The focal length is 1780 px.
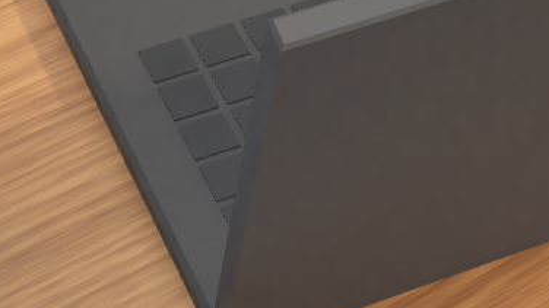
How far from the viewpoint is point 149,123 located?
593 mm

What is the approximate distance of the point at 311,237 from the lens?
1.577 ft

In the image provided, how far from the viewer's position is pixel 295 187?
44.4 centimetres

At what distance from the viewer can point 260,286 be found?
1.642ft
